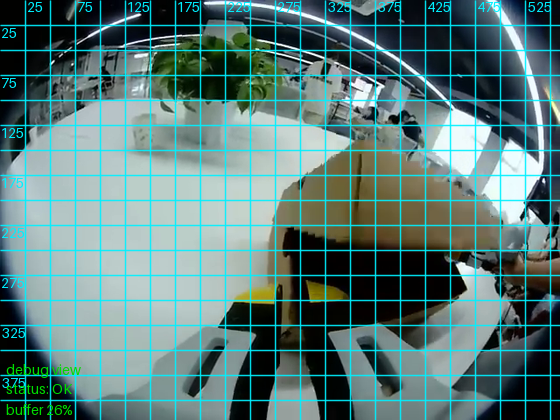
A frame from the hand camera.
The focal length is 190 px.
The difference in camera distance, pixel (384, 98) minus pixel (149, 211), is 274.3 centimeters.
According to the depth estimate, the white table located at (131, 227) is 19.7 centimeters from the camera.
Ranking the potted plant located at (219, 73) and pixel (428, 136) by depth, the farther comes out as pixel (428, 136).
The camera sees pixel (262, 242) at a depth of 26.1 centimeters.
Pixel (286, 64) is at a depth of 538.2 centimeters.
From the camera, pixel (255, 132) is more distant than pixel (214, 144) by 16.0 centimeters.
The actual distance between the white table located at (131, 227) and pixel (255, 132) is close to 52.5 centimeters.
